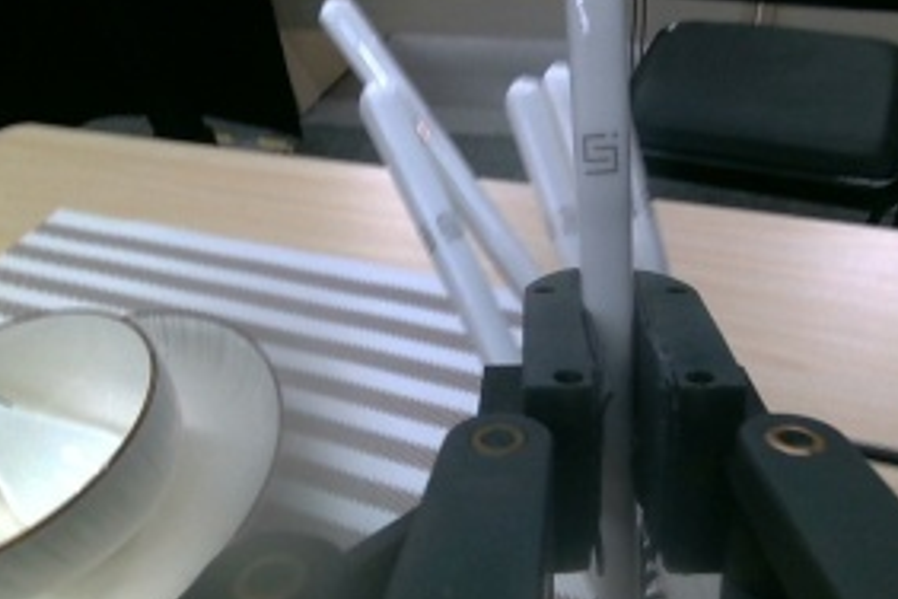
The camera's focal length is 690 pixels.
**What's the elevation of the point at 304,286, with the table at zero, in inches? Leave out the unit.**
0.0

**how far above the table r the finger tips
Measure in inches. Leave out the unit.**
7.1

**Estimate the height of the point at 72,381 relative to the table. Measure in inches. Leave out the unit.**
2.0

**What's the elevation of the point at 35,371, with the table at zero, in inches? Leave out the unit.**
2.3

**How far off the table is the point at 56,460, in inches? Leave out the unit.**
1.7

